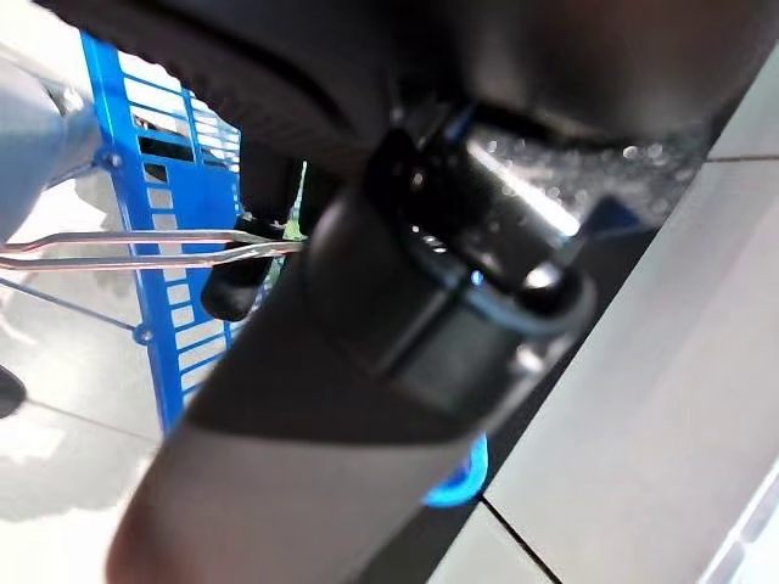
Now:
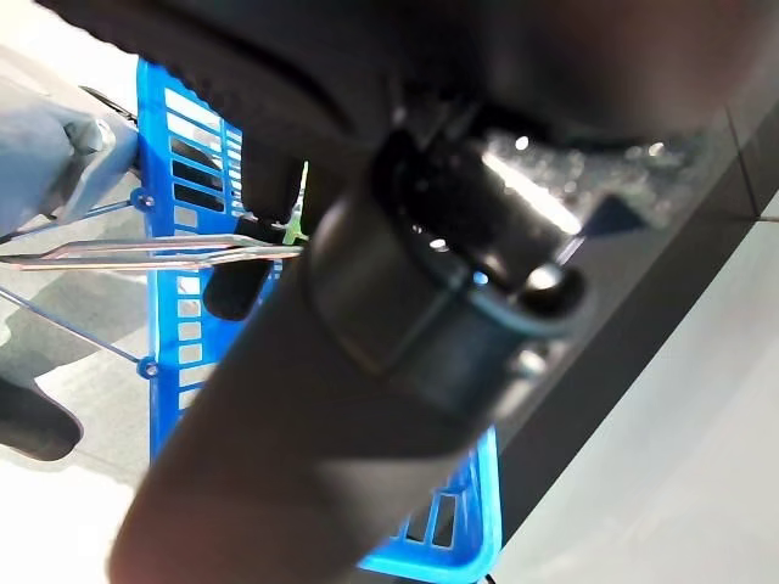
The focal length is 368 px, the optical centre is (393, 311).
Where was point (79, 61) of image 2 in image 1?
[49, 60]
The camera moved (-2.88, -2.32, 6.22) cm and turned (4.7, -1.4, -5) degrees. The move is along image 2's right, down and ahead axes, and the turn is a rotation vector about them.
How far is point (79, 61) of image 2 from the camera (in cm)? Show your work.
In image 1: (49, 60)
Lens distortion: too large to triangulate
Estimated depth ≈ 35.9 cm
